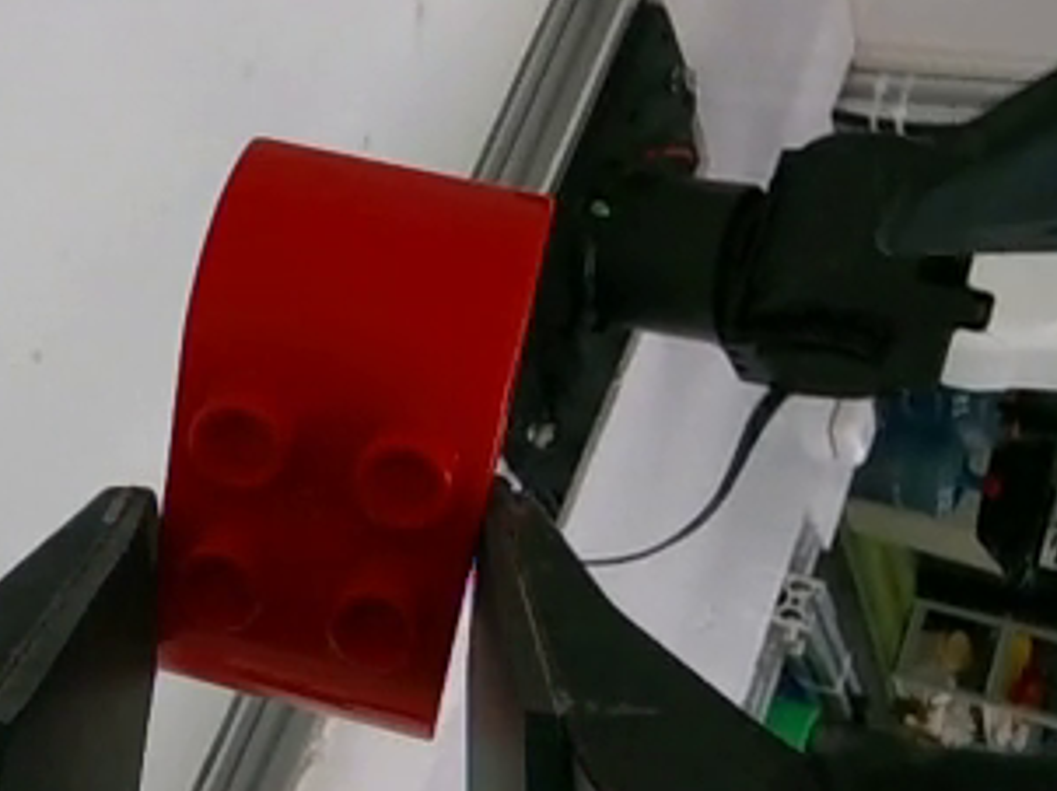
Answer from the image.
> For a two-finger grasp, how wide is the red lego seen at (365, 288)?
roughly 3.1 centimetres
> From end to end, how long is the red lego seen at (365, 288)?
roughly 5.5 centimetres
